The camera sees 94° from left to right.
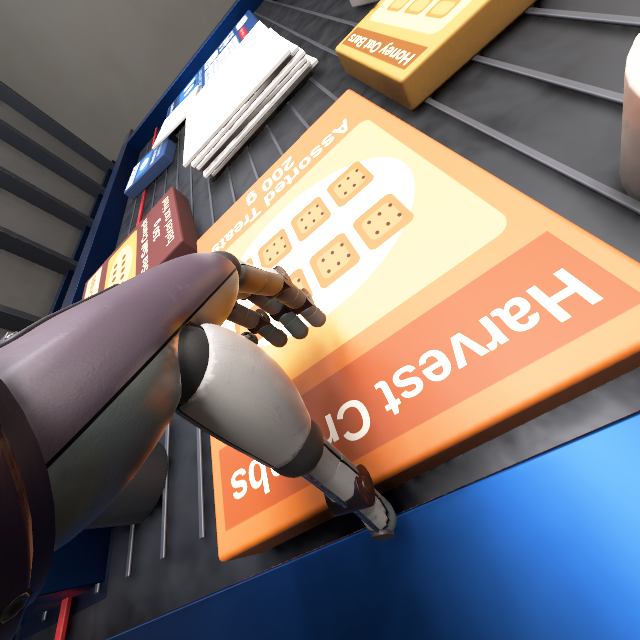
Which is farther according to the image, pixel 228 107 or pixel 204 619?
pixel 228 107

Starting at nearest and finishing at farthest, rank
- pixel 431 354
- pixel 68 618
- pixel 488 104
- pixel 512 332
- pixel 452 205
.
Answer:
1. pixel 512 332
2. pixel 431 354
3. pixel 452 205
4. pixel 488 104
5. pixel 68 618

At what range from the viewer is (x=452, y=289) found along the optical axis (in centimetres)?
20.8

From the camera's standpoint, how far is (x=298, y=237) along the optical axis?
0.34 metres

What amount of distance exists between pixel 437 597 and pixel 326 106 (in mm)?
689

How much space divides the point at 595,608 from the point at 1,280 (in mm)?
1790

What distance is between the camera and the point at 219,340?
83mm

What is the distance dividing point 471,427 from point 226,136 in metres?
0.76

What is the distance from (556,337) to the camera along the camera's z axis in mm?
162

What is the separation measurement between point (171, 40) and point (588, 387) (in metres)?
3.36

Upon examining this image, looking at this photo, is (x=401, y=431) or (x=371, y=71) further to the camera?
(x=371, y=71)

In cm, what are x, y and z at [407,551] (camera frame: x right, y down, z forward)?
(4.5, 11.9, 15.1)

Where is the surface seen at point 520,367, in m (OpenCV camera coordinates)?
(0.113, 0.027, 0.166)

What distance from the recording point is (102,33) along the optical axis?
7.169 feet

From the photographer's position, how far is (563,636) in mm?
112

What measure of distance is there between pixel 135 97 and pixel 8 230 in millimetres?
1970

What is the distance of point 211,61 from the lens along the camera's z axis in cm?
134.0

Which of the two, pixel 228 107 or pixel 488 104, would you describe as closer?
pixel 488 104

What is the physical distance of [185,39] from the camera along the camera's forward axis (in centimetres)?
232.9

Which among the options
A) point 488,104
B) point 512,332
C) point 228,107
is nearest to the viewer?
point 512,332

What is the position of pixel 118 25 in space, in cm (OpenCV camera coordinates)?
(-149.1, -218.0, 217.9)

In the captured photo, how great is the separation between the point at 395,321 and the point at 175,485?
1.168ft

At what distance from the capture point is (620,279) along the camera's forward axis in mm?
157
